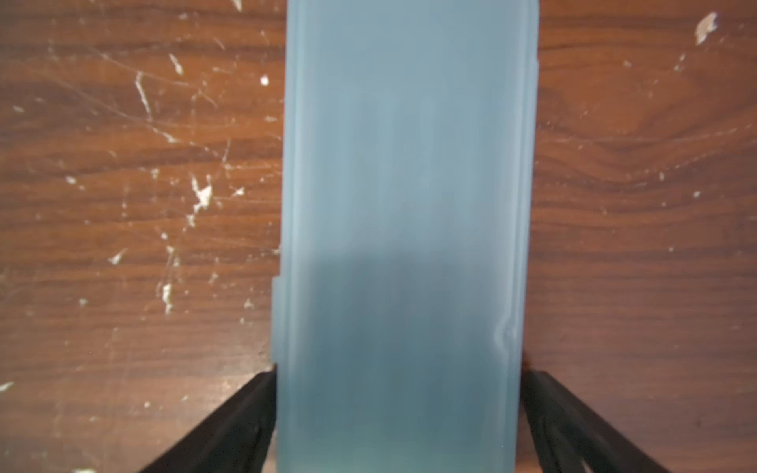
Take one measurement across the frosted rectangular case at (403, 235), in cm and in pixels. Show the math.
True span ≈ 8.5 cm
Endpoints: (281, 230), (527, 242)
Apparent span = sqrt((527 - 281)^2 + (242 - 230)^2) = 246 px
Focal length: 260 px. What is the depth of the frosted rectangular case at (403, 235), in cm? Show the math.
Distance from the camera = focal length * true span / apparent span = 260 * 8.5 / 246 = 9.0 cm
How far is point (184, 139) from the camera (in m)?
0.097
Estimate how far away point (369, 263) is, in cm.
9.2
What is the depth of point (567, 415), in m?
0.071
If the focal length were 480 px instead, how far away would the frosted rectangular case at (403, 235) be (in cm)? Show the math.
Distance from the camera = focal length * true span / apparent span = 480 * 8.5 / 246 = 16.6 cm
